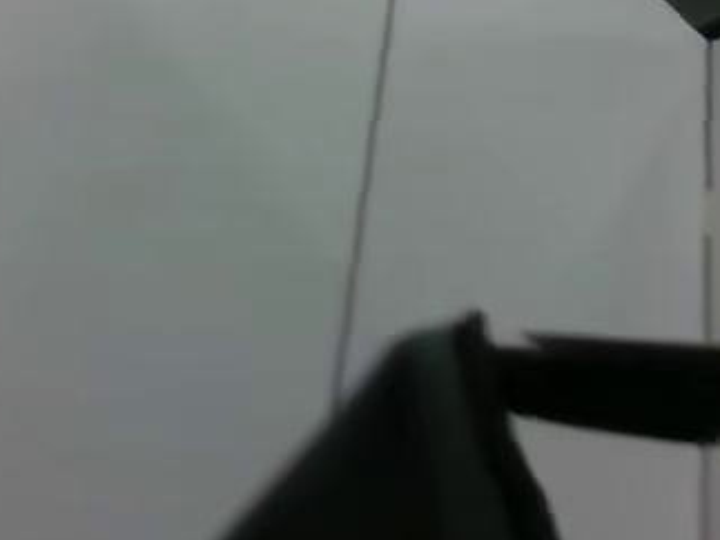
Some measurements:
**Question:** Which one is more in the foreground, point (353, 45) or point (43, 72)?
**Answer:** point (43, 72)

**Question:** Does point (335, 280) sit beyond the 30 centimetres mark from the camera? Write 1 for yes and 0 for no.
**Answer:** 1

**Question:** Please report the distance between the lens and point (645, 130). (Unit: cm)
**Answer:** 99.0 centimetres

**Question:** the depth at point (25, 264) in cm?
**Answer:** 59.6 centimetres

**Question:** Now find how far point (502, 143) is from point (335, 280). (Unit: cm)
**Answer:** 19.1 centimetres

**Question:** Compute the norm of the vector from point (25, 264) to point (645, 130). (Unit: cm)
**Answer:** 53.7 centimetres

